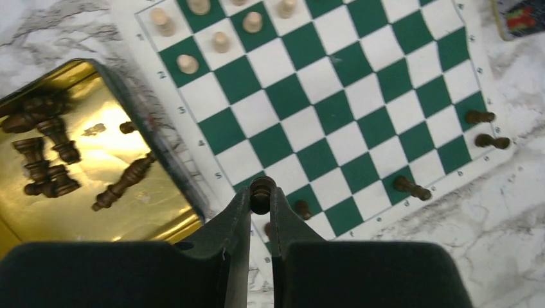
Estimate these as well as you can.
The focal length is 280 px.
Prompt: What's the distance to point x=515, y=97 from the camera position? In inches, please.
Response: 12.7

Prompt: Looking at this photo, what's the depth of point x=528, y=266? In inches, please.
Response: 14.5

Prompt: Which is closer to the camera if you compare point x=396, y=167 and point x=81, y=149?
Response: point x=81, y=149

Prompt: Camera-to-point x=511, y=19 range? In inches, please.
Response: 11.3

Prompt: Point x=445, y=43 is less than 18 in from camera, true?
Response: Yes

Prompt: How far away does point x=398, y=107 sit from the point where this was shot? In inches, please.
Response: 11.9

